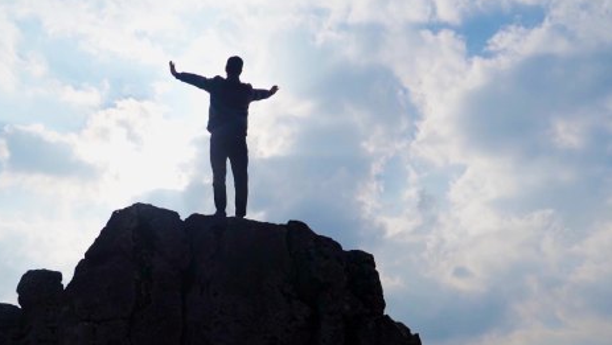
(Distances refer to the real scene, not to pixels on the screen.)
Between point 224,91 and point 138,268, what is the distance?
380cm

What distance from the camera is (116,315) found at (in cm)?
884

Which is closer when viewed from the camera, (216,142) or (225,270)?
(225,270)

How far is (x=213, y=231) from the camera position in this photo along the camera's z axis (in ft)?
32.2

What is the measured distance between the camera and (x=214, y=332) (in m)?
9.03

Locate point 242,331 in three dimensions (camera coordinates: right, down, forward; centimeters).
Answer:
(-82, 204, 908)

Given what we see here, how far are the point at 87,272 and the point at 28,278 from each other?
329cm

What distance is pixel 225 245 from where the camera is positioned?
379 inches

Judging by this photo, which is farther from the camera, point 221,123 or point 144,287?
point 221,123

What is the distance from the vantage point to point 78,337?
28.5 feet

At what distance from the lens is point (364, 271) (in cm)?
1038

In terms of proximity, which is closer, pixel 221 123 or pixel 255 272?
pixel 255 272

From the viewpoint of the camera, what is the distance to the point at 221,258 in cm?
953

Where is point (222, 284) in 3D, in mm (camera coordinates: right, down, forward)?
(-1102, 1487, 9317)

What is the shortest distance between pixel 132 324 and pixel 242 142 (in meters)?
3.97

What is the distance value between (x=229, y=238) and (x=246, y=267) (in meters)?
0.49

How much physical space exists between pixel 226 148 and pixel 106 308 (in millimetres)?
3703

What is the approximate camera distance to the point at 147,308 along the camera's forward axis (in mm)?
9042

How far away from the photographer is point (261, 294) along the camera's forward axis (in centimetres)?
939

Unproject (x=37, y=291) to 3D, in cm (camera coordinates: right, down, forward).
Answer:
(-454, 202, 1171)

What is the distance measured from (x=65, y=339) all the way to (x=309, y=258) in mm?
3481
